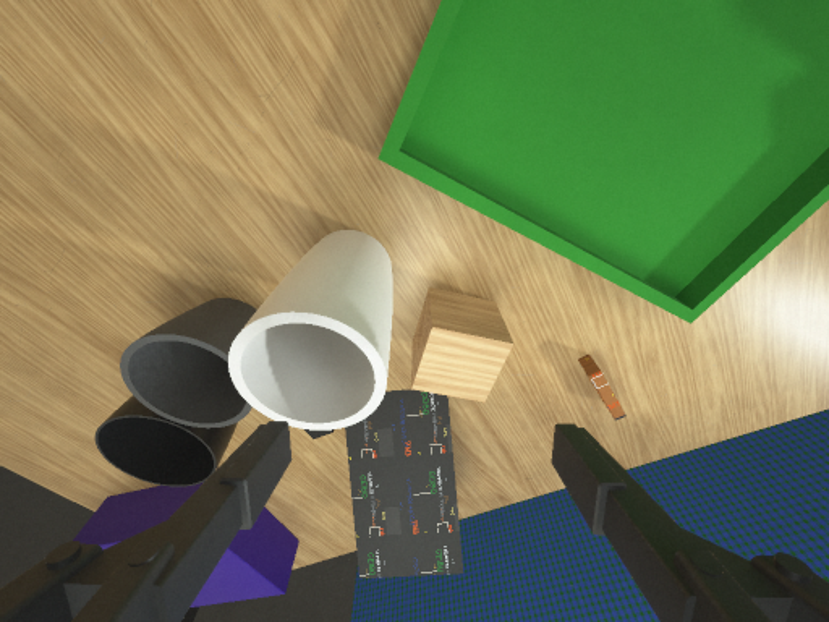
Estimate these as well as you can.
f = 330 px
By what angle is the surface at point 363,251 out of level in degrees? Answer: 87 deg
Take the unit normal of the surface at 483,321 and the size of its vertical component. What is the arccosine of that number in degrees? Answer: 90 deg
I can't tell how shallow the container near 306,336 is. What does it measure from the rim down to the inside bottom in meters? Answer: 0.098 m
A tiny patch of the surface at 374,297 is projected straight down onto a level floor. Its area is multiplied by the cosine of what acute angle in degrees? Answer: 89 deg
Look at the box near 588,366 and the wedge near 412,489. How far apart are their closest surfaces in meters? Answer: 0.103 m
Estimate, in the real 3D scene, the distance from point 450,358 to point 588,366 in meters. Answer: 0.119 m
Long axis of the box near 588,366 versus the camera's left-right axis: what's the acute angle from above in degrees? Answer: 54 deg
